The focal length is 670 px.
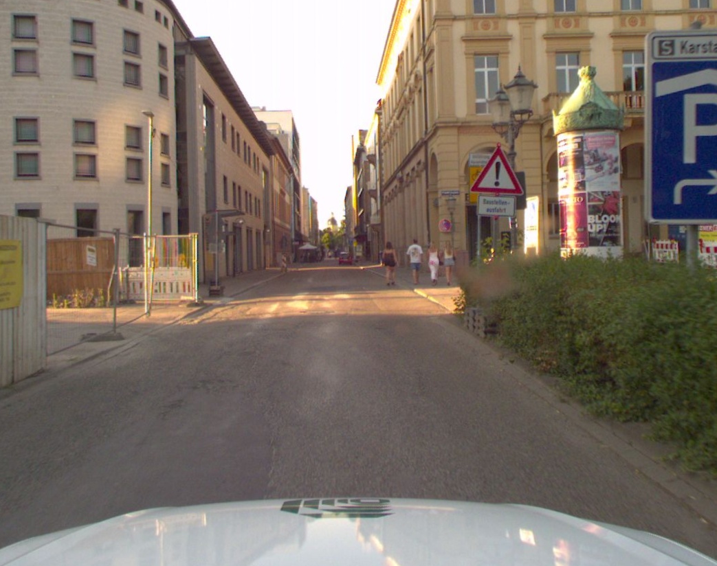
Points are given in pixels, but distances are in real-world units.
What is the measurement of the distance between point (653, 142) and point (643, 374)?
192 cm

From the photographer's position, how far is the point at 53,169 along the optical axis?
22.9m

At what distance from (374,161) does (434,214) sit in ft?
129

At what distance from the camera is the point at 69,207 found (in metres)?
23.1

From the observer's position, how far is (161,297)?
773 inches

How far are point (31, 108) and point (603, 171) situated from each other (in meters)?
18.9

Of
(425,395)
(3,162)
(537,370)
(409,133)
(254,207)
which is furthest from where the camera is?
(254,207)

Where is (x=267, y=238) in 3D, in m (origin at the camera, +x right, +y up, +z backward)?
(-9.43, 4.59, -66.65)

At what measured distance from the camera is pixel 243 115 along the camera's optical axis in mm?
47876

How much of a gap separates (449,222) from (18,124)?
18.5 m

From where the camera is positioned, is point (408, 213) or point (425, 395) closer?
point (425, 395)

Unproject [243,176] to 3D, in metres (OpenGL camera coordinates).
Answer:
(-8.36, 7.60, -46.97)

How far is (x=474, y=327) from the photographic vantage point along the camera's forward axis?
437 inches

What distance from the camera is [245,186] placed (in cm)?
4763

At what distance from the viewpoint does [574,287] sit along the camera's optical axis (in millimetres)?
6663

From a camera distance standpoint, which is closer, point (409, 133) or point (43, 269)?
point (43, 269)

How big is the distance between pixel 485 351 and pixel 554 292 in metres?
2.67

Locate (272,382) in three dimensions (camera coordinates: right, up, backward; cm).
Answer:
(-101, -112, -765)

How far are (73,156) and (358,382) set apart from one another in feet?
63.6

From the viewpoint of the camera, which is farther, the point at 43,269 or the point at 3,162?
the point at 3,162

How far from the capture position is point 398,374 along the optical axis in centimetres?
804

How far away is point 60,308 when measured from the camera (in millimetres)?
17627

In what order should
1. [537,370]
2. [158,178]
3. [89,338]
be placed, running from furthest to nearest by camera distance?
1. [158,178]
2. [89,338]
3. [537,370]
